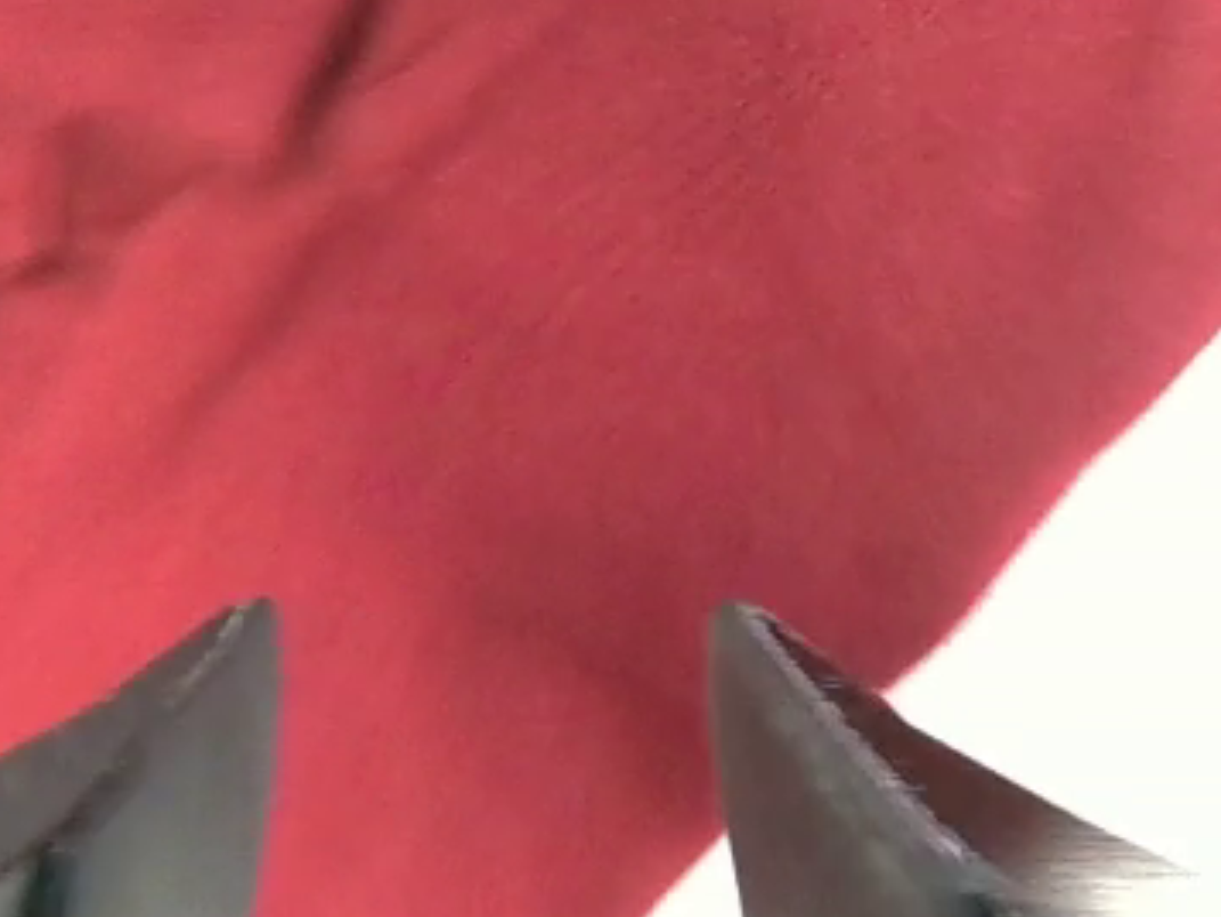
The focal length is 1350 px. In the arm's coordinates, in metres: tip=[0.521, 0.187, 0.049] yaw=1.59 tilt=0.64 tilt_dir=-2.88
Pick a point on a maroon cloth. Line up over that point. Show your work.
Maroon cloth: at (494, 148)
Spot straight below the gripper: (530, 561)
Offset right in the image ≈ -0.004 m
Offset up in the image ≈ 0.052 m
Image right, in the arm's axes = (cos(yaw), sin(yaw)) = (cos(1.59), sin(1.59)) = (-0.019, 1.000)
Image up, in the arm's axes = (-sin(yaw), cos(yaw)) = (-1.000, -0.019)
Move = offset right × image right + offset up × image up = -0.004 × (-0.019, 1.000) + 0.052 × (-1.000, -0.019) = (-0.052, -0.005) m
New position = tip + move = (0.521, 0.187) + (-0.052, -0.005) = (0.469, 0.182) m
Distance to move = √((-0.052)² + (-0.005)²) = 0.052 m
Lined up before the move (within 0.02 m)? 0.052 ≥ 0.02, so no
